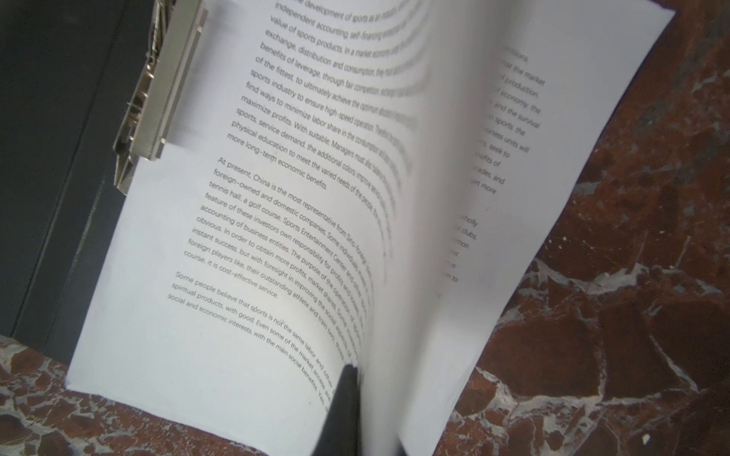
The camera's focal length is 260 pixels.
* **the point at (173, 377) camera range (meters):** 0.16
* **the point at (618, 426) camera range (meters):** 0.18
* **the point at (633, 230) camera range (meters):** 0.16
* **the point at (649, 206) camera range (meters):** 0.16
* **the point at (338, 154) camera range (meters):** 0.14
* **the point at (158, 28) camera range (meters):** 0.12
